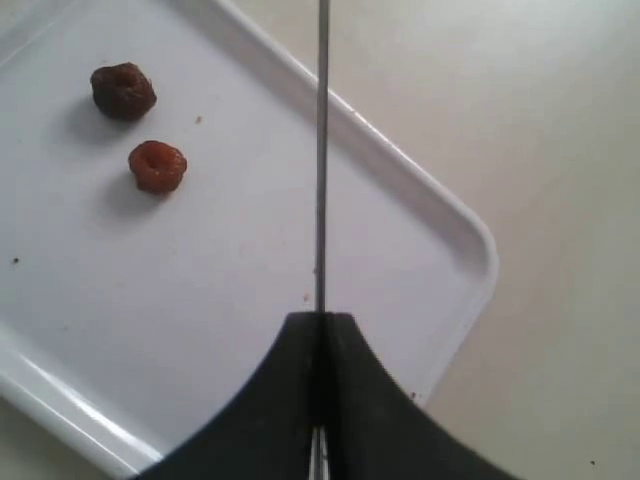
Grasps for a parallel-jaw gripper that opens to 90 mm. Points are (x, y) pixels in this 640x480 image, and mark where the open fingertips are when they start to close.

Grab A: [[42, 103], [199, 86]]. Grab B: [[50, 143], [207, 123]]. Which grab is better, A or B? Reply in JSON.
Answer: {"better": "A", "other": "slips"}

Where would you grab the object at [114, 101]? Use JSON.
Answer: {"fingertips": [[68, 105], [178, 90]]}

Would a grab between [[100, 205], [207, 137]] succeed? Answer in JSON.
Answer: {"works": true}

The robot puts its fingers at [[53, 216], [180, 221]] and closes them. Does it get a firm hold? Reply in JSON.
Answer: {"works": false, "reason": "misses"}

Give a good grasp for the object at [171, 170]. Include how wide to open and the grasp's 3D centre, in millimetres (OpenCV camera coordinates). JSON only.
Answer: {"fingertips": [[155, 217], [162, 128]], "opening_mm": 41, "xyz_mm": [-72, -21, 223]}

